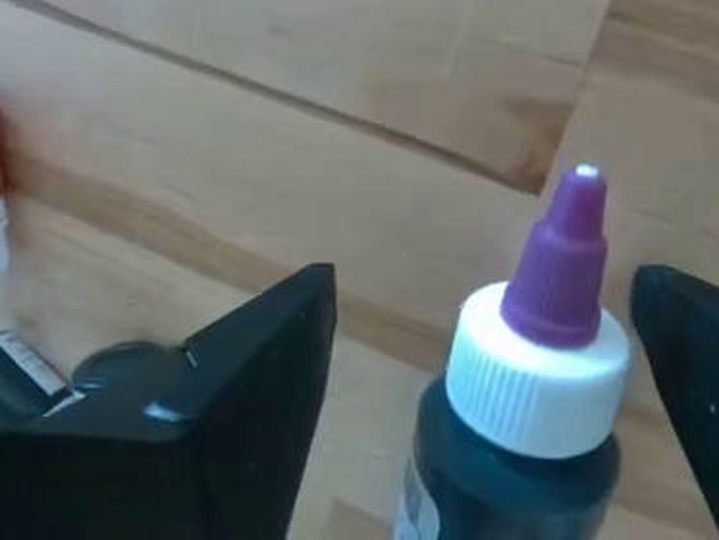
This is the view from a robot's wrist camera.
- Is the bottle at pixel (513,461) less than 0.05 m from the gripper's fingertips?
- yes
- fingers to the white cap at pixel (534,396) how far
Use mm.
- 28 mm
